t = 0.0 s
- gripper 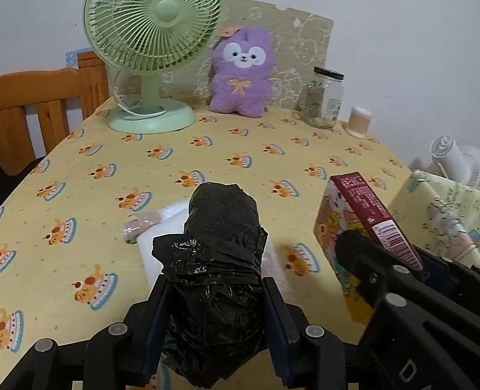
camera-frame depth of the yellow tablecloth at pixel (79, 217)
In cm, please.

22.4 cm.

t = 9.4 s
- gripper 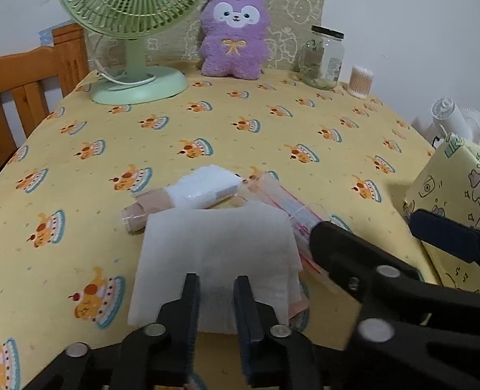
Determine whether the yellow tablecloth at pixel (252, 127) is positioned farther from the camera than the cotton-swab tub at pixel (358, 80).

No.

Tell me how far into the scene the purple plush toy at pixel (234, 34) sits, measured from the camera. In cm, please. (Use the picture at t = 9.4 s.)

42.0 cm.

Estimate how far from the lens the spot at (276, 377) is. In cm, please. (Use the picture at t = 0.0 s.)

13.5 cm.

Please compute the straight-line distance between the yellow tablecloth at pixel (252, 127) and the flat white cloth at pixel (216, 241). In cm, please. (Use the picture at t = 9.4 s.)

21.8 cm.

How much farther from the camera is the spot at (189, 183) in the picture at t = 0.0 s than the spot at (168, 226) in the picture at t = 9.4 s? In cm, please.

16.0 cm.

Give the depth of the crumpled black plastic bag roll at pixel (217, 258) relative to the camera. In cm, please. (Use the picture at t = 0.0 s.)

10.3 cm.

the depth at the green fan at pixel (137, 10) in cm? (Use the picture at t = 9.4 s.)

23.2 cm.

